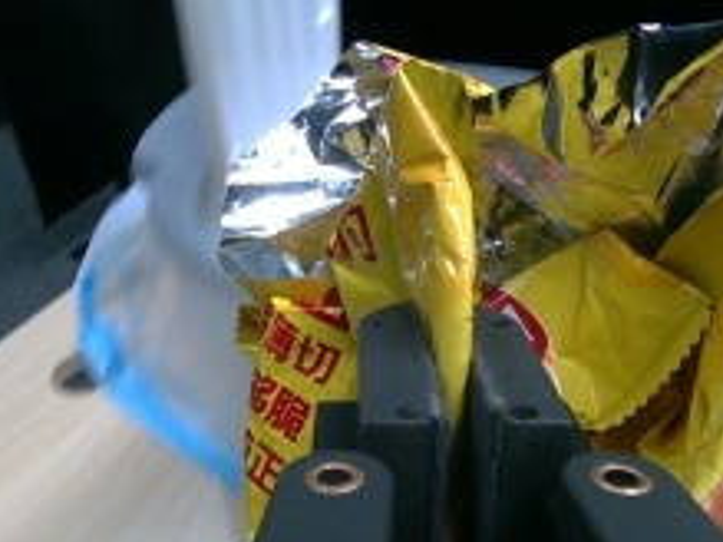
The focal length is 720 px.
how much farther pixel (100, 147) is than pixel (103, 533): 133.0 cm
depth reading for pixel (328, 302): 14.2 cm
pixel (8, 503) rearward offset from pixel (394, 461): 35.2 cm
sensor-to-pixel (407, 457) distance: 7.7 cm
